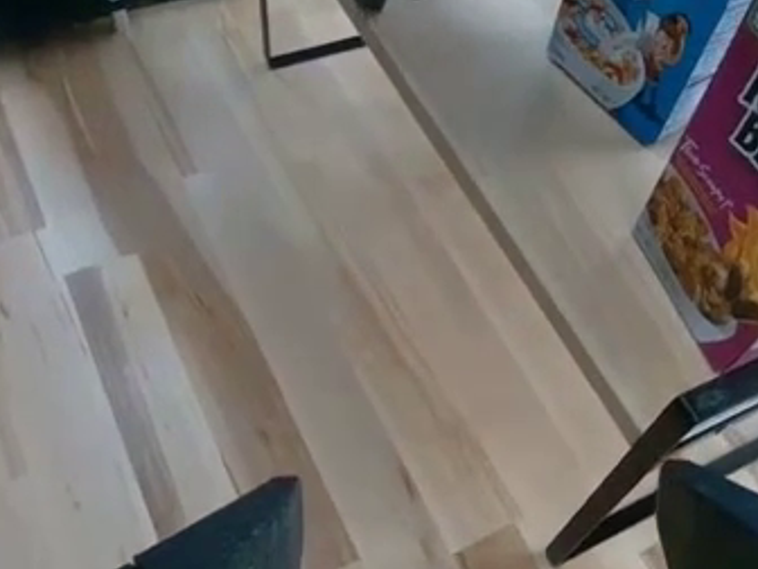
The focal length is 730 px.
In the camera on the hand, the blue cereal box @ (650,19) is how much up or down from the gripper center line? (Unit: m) 0.084 up
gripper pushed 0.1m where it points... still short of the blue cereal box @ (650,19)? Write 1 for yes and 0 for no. 1
